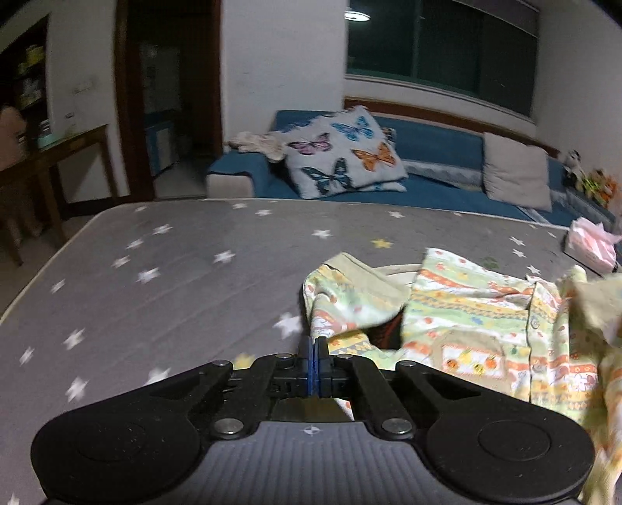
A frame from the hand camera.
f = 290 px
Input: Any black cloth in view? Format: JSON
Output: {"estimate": false}
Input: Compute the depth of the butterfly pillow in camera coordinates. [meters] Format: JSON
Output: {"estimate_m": 1.35}
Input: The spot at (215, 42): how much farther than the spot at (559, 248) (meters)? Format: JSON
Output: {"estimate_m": 0.90}
